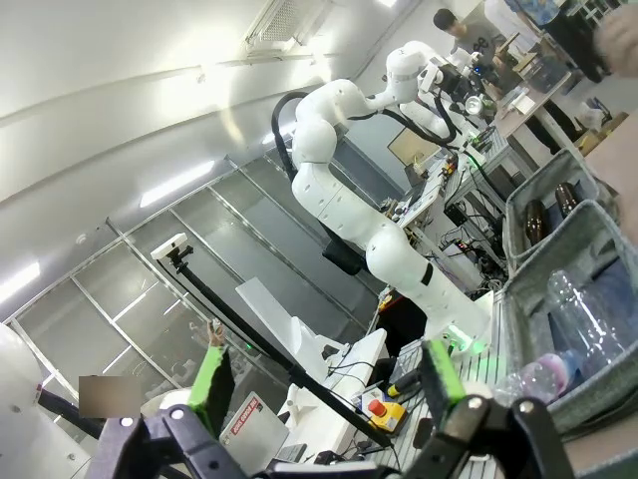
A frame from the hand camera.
Depth reading at the spot at pixel (69,389), in m?
1.98
What's the depth of the spot at pixel (112,131) in this frame, in m?
2.10
closer one? the spot at pixel (125,71) / the spot at pixel (96,307)
spot at pixel (125,71)
how far is it the spot at pixel (125,71) to the spot at pixel (69,389)
Use m.
2.21
How far is the spot at pixel (32,220) from me, looking through this camera, in m?
1.89
How far away from the viewer does the spot at pixel (209,82) sit, in m?
2.66
distance from camera to the spot at pixel (29,154), in m?
1.53
